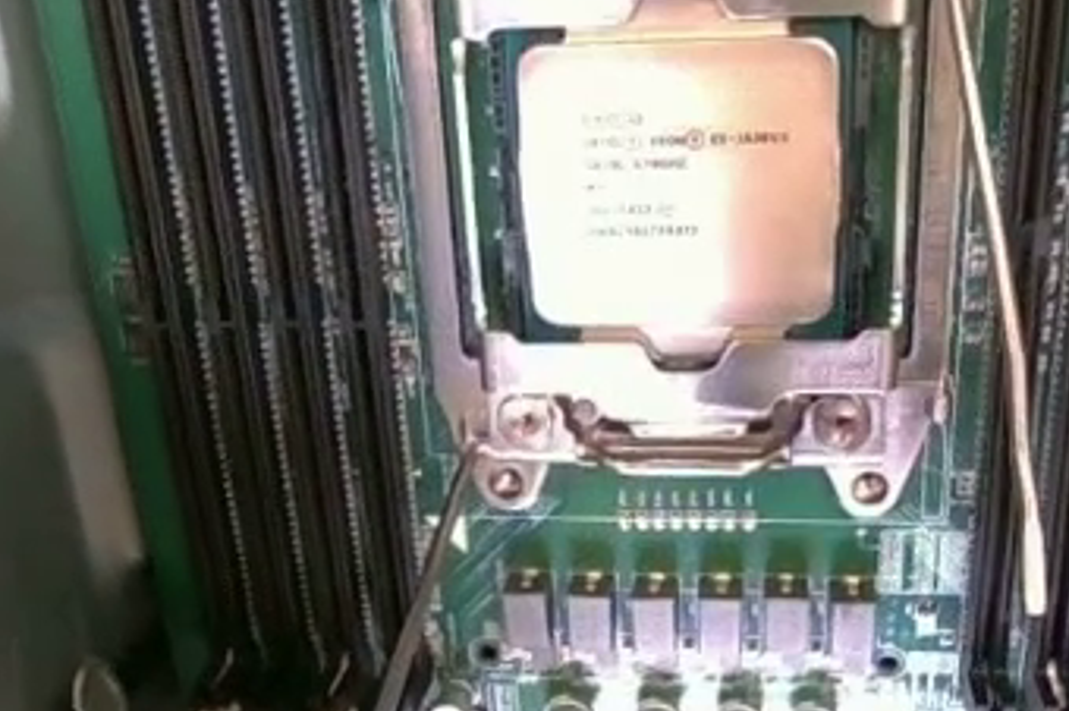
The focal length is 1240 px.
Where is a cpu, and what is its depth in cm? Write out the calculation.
Pixel: (671, 177)
Opposite edges: (517, 188), (841, 188)
Span in pixels = 841 − 517 = 324 px
Physical span ≈ 4.4 cm
Distance = focal length × physical span ÷ span in pixels = 1240 × 4.4 ÷ 324 = 16.8 cm
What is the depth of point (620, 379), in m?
0.181
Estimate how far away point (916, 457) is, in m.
0.189
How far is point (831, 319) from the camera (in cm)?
17.6
